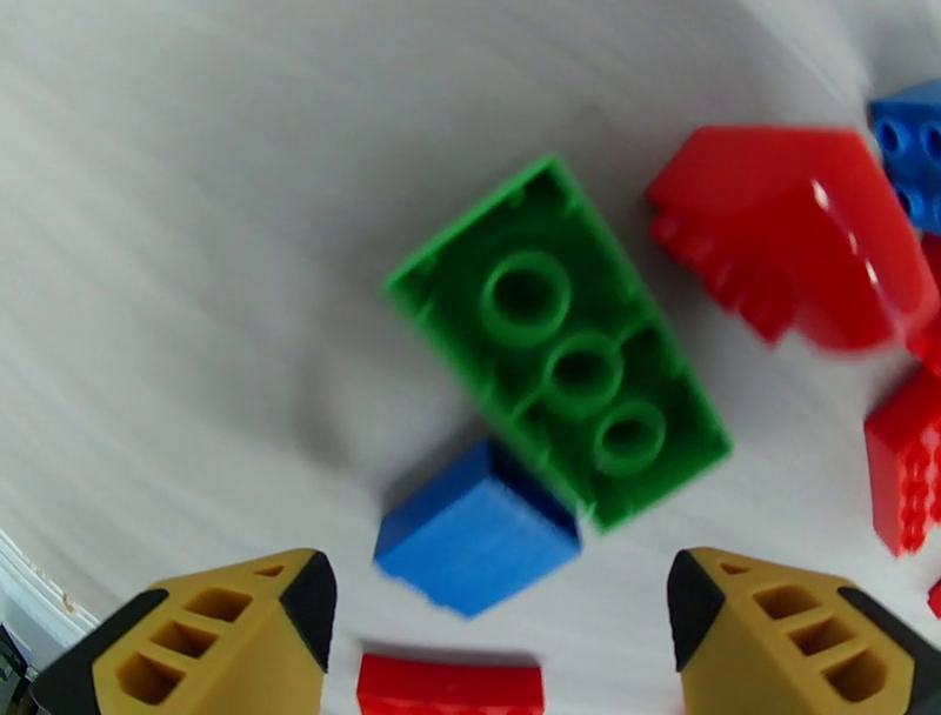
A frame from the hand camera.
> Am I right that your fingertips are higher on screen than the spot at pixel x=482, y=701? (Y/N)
Y.
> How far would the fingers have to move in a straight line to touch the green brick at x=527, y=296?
roughly 58mm
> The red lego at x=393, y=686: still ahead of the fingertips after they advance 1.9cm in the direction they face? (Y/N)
N
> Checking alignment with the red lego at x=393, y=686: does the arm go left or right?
For the red lego at x=393, y=686, it's left.
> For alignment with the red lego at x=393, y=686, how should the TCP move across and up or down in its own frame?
Move 33mm left and 76mm down.
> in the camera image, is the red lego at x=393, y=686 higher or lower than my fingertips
In the camera image, the red lego at x=393, y=686 appears lower than the fingertips.
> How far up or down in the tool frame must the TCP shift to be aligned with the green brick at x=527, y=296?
Go 56mm up.
